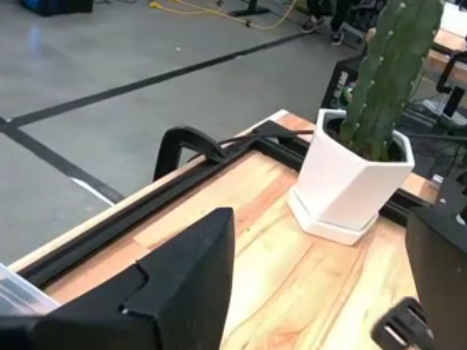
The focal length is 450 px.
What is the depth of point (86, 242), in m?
0.462
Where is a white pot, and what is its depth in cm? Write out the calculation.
Location: (344, 188)
Opposite edges: (303, 164), (390, 195)
Size in pixels = sqrt((390 - 303)^2 + (195 - 164)^2) = 92 px
Actual size: about 11.8 cm
Depth = focal length * actual size / size in pixels = 450 * 11.8 / 92 = 57.7 cm
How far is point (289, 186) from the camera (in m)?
0.690
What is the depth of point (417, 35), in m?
0.496
